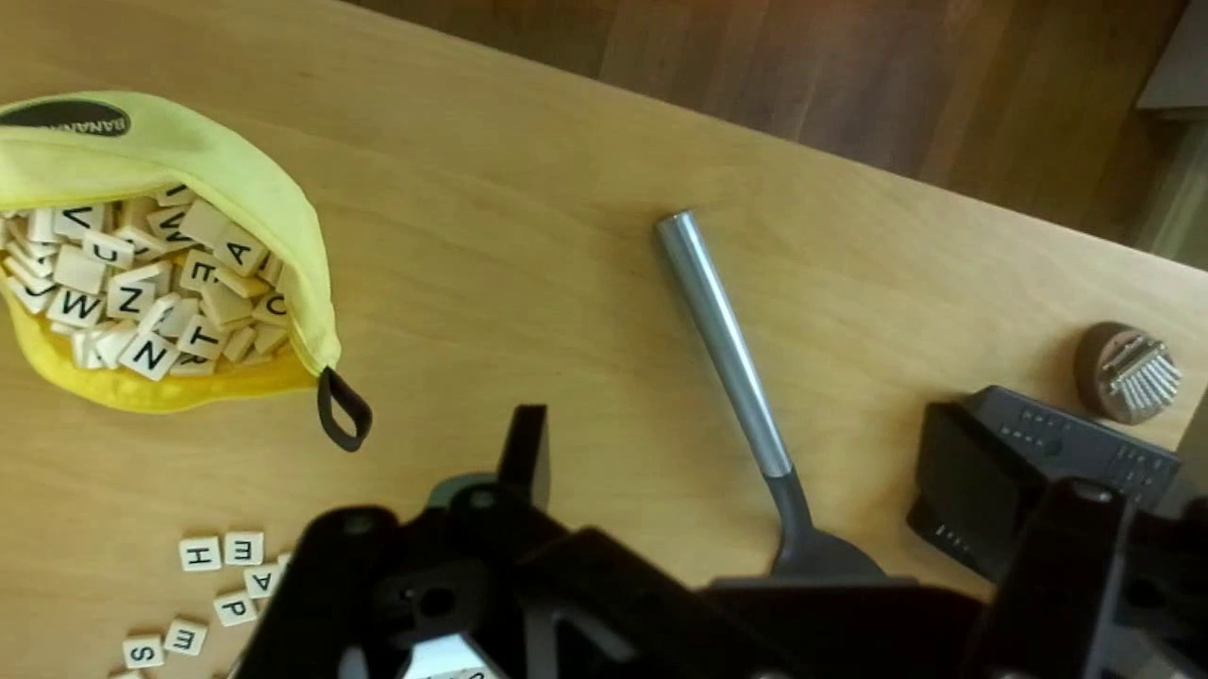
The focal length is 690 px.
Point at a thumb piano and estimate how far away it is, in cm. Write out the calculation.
Location: (1127, 372)
Edge pixels: (1114, 422), (1136, 328)
Size in pixels = sqrt((1136 - 1114)^2 + (422 - 328)^2) = 97 px
Physical size: about 6.0 cm
Depth = focal length * physical size / size in pixels = 690 * 6.0 / 97 = 42.7 cm
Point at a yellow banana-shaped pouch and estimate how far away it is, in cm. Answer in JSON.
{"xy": [250, 169], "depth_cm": 29.6}
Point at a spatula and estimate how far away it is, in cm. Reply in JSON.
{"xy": [727, 349], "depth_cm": 37.7}
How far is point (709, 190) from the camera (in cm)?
37.2
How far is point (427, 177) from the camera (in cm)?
34.7
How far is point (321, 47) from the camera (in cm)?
32.2
